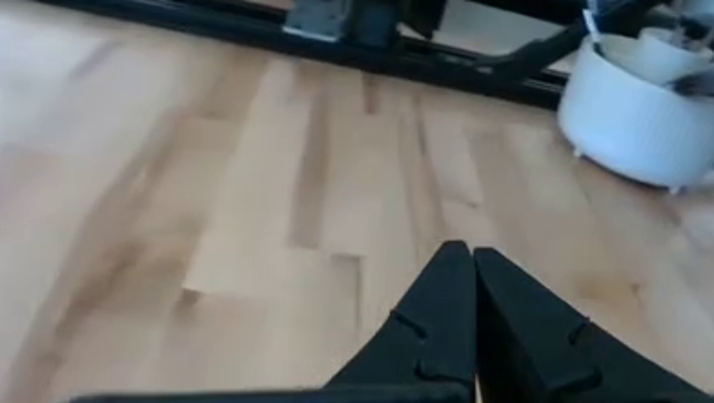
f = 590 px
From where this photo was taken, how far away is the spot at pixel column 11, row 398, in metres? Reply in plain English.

Estimated at 0.234 m.

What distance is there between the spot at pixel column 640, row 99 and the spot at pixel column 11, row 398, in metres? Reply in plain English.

Approximately 0.427 m.

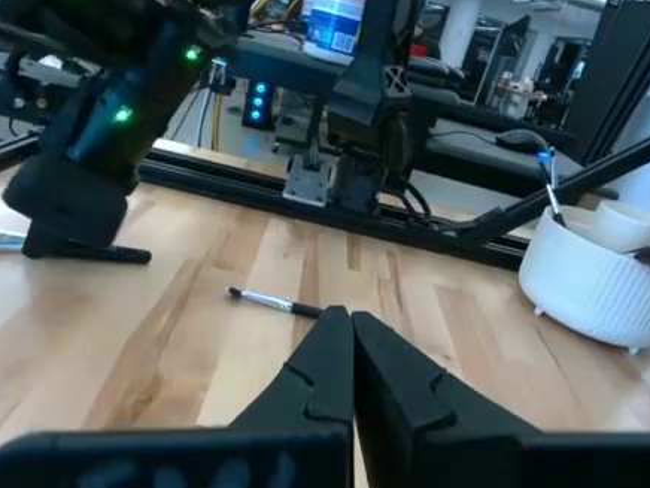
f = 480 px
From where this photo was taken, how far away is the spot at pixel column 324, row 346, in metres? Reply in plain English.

Estimated at 0.083 m.

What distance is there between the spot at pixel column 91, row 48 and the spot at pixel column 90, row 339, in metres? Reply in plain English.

Approximately 0.170 m.

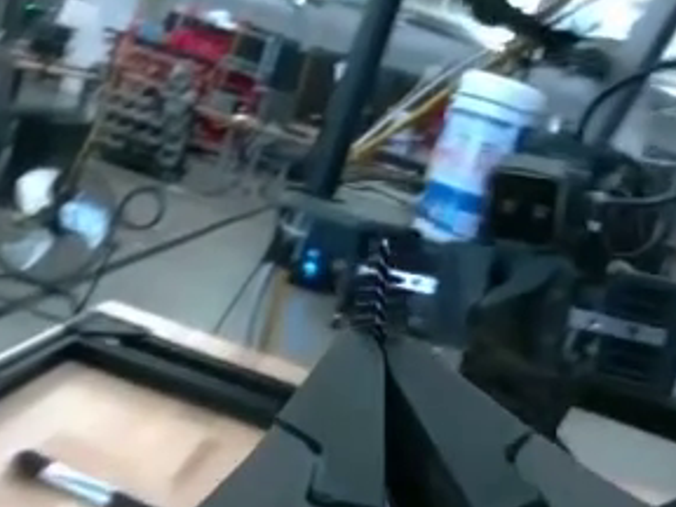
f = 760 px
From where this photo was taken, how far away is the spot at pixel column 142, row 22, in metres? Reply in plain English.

Estimated at 4.794 m.

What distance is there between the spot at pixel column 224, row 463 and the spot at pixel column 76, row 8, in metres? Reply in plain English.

Approximately 4.664 m.

